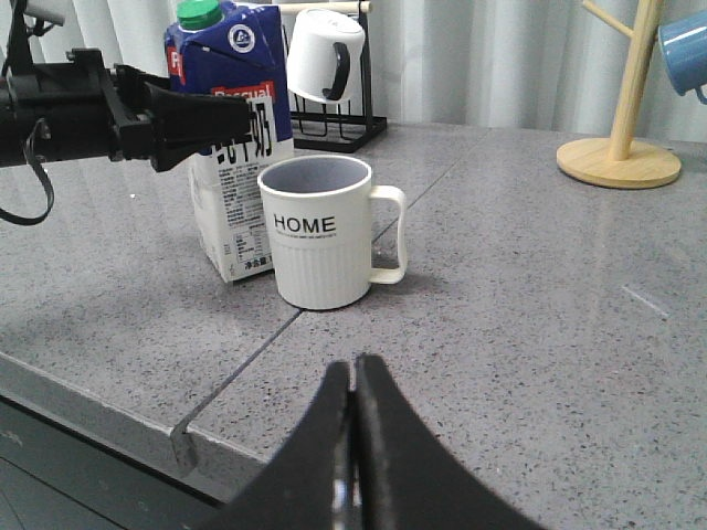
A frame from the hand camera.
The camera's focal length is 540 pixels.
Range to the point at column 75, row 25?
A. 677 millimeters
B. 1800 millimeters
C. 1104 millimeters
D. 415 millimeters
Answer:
C.
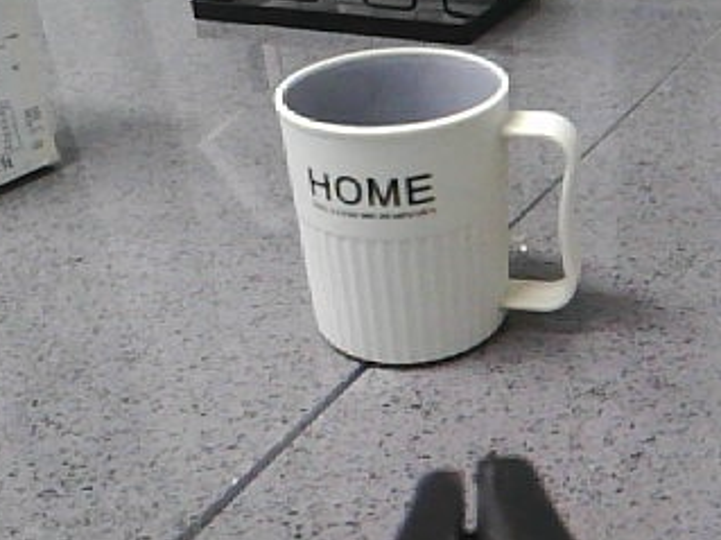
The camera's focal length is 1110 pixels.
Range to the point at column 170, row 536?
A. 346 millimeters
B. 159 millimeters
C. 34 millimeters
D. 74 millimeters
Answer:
A.
